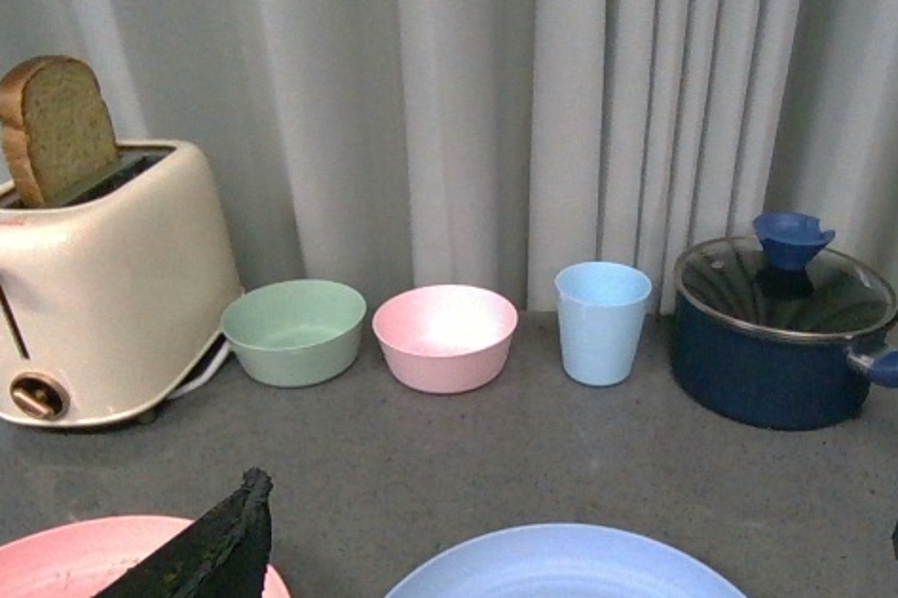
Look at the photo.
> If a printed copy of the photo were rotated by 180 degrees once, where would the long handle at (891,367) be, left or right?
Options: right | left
left
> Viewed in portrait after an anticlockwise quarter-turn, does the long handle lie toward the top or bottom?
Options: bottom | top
top
